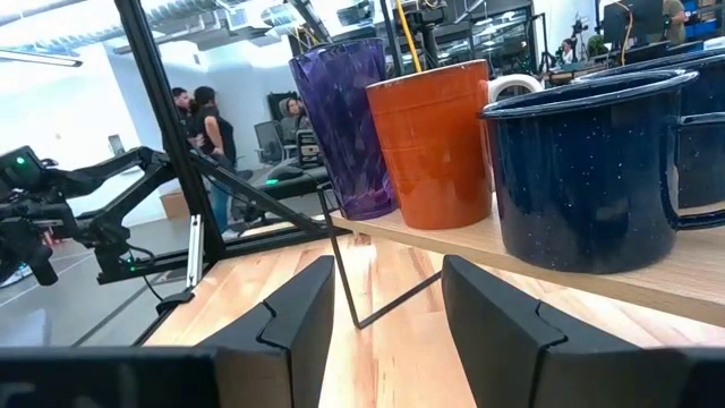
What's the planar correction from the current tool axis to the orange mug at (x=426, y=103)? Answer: right by 3.6cm, then up by 3.2cm
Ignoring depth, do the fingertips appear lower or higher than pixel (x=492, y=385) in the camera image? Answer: higher
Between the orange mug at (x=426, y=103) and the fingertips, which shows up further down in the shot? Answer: the fingertips
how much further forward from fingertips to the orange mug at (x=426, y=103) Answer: 17.3cm
